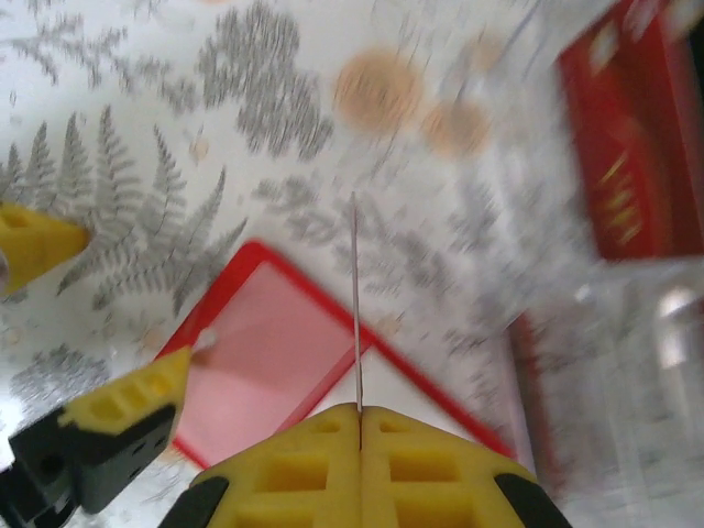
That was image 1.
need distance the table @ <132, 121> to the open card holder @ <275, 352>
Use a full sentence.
The distance separating the table @ <132, 121> and the open card holder @ <275, 352> is roughly 14.0 cm.
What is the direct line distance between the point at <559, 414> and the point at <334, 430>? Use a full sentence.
A string stretched from the point at <559, 414> to the point at <334, 430> would measure 15.6 cm.
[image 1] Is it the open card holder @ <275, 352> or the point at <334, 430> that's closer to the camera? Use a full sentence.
Of the open card holder @ <275, 352> and the point at <334, 430>, the camera is closer to the point at <334, 430>.
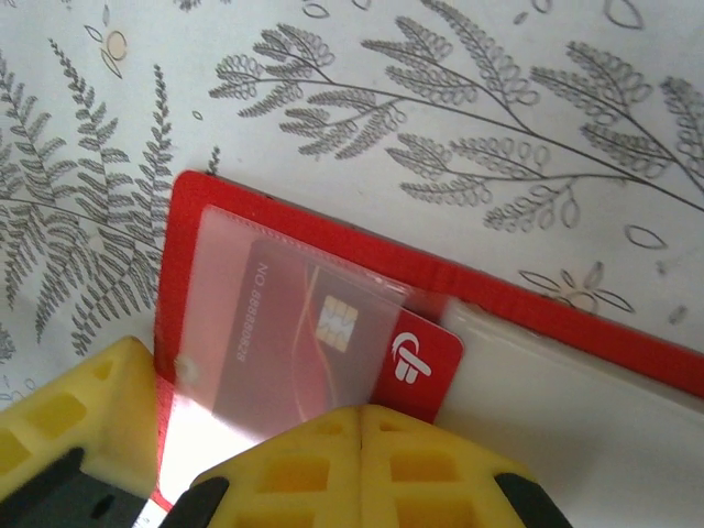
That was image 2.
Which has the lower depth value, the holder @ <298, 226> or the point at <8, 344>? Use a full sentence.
In the depth comparison of the holder @ <298, 226> and the point at <8, 344>, the closer one is the holder @ <298, 226>.
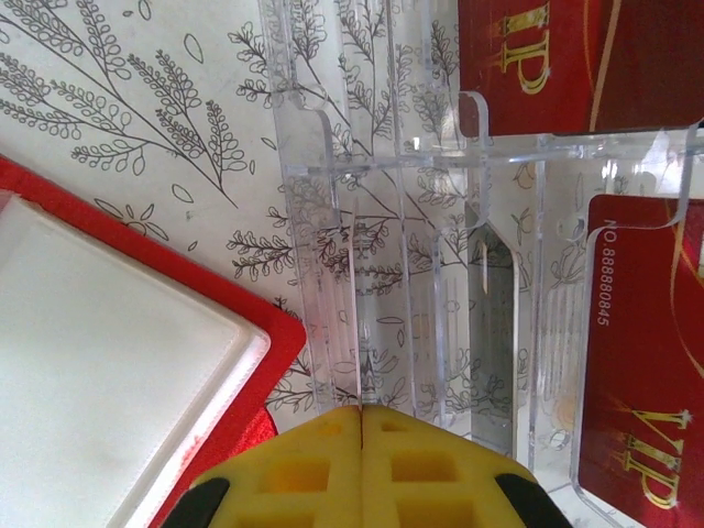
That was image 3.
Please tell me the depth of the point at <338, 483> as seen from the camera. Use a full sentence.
The point at <338, 483> has a depth from the camera of 6.2 cm.
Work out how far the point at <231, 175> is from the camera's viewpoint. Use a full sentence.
The point at <231, 175> has a depth from the camera of 11.9 cm.
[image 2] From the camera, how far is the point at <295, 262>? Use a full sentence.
The estimated depth of the point at <295, 262> from the camera is 9.9 cm.
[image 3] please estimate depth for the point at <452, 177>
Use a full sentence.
The depth of the point at <452, 177> is 13.8 cm.
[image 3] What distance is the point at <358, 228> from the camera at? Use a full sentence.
The estimated depth of the point at <358, 228> from the camera is 13.4 cm.
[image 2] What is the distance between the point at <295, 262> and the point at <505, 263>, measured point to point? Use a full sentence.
The point at <505, 263> lies at a distance from the point at <295, 262> of about 4.6 cm.
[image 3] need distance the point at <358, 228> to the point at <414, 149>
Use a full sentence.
The actual distance between the point at <358, 228> and the point at <414, 149> is close to 3.0 cm.
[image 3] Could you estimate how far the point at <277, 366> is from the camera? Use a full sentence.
The depth of the point at <277, 366> is 13.5 cm.
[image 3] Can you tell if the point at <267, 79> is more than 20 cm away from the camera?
No
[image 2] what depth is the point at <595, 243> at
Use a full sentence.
The point at <595, 243> appears at a camera distance of 7.7 cm.
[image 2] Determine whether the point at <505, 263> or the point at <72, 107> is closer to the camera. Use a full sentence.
Checking the point at <505, 263> against the point at <72, 107>, the one with less depth is the point at <505, 263>.
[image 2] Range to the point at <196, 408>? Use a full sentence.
The point at <196, 408> is at a depth of 12.3 cm.
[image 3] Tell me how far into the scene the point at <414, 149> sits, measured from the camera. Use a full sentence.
The image puts the point at <414, 149> at a depth of 13.3 cm.
